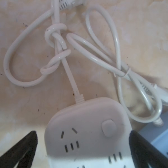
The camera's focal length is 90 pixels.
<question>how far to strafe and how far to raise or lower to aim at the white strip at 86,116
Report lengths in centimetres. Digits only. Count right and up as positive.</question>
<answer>(+0.5, +0.9)</answer>
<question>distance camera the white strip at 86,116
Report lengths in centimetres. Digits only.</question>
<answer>10.6</answer>
